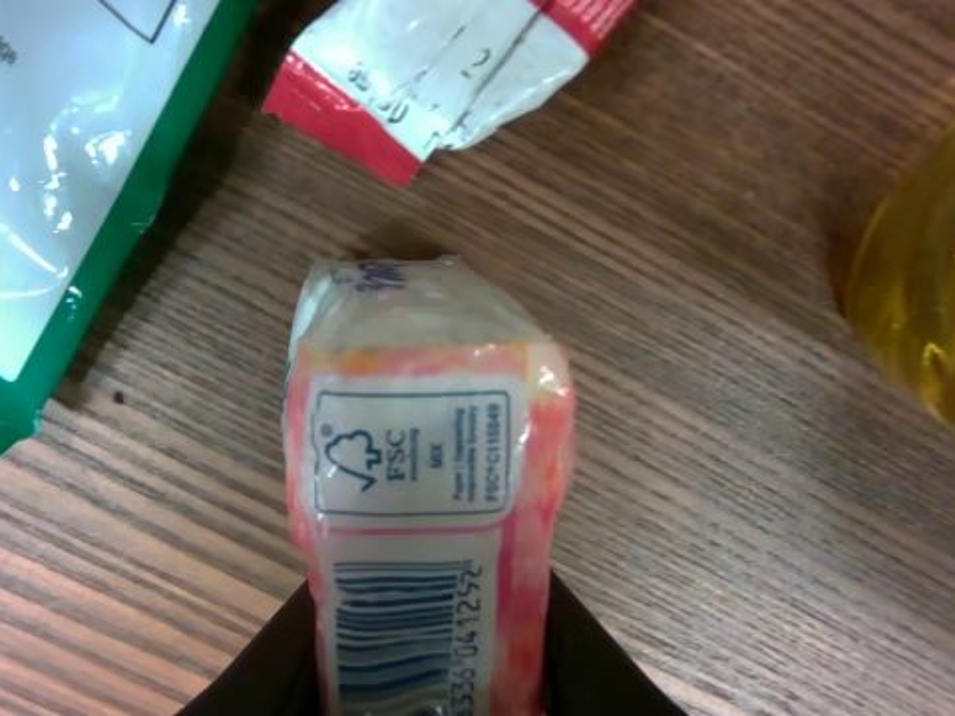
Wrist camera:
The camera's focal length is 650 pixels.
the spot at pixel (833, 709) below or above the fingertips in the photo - below
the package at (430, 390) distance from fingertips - 0.05 metres
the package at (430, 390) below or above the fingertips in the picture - above
